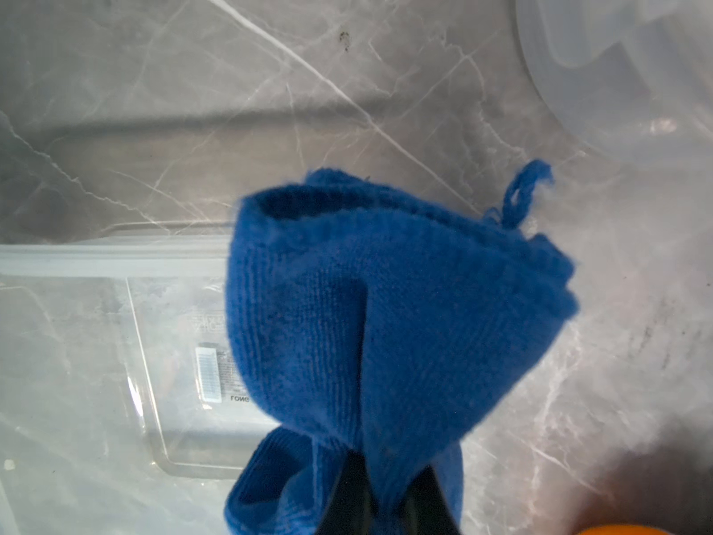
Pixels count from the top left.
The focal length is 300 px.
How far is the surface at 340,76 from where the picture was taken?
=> Approximately 13.8 centimeters.
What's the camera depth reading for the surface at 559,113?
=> Approximately 12.7 centimeters.
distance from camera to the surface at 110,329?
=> Approximately 19.4 centimeters.
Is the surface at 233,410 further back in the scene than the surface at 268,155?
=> Yes.
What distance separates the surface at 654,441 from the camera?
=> Approximately 15.8 centimeters.
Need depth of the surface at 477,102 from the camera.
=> Approximately 13.1 centimeters.
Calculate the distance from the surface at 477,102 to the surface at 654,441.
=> Approximately 19.6 centimeters.
